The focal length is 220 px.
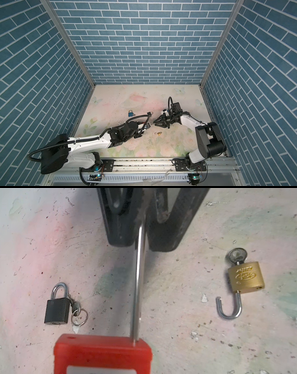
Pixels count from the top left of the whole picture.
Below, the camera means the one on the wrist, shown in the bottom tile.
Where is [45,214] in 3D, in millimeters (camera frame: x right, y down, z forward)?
(-171, -102, 334)

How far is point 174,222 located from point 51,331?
8.15 inches

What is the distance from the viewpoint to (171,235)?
0.360 feet

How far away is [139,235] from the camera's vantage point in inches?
3.72

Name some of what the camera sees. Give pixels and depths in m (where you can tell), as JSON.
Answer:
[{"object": "steel shackle", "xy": [138, 292]}, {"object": "black padlock", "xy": [57, 311], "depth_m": 0.239}, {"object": "brass padlock", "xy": [245, 278], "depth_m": 0.192}, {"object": "key", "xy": [236, 256], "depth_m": 0.207}]

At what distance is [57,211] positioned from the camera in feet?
1.062

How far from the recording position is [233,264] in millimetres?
209

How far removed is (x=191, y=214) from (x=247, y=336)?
117 mm

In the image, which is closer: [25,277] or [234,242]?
[234,242]

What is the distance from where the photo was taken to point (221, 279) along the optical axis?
0.207m

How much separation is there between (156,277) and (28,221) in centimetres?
26.3

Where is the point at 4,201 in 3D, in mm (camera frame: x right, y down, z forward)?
(-295, -154, 400)

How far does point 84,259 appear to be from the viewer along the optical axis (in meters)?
0.269

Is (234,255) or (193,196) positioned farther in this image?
(234,255)

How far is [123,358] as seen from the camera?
8.0 centimetres

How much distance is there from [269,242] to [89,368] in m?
0.183

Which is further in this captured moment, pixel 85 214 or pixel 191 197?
pixel 85 214

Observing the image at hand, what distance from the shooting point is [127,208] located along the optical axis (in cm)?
9.1
